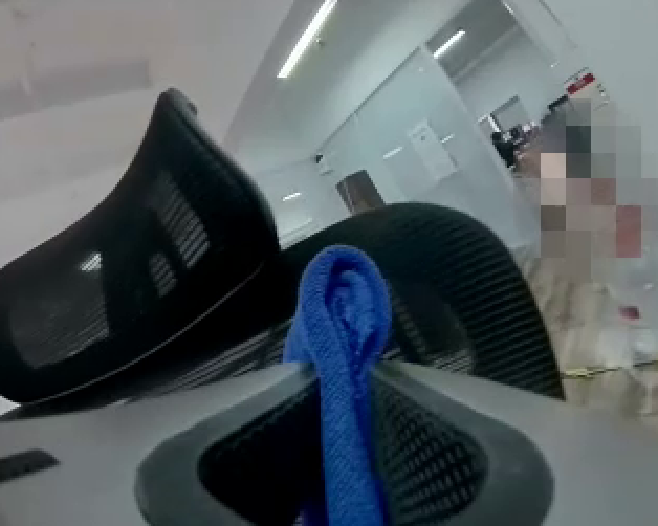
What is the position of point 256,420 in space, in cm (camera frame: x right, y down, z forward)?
(-1.8, 3.9, 7.6)

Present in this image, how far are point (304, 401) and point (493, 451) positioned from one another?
5.2cm

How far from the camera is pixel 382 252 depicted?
0.563 feet

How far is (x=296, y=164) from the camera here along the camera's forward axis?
450.9 centimetres

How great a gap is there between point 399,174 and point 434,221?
12.320ft

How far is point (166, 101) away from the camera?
15.2 centimetres

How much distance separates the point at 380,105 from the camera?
339.3cm

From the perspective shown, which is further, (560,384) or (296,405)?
(560,384)

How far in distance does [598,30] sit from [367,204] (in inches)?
51.10

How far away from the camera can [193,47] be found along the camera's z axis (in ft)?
7.010

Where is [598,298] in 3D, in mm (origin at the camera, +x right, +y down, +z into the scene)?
(1473, 252, 1435)

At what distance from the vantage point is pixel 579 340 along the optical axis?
1.297m

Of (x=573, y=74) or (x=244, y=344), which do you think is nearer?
(x=244, y=344)

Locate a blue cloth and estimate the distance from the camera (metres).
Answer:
(344, 302), 0.108 metres

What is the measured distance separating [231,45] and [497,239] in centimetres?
230.3

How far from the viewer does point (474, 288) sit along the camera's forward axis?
152 mm

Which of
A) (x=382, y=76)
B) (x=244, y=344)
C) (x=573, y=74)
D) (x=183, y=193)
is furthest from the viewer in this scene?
(x=382, y=76)

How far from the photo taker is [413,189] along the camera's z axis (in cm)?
362.9
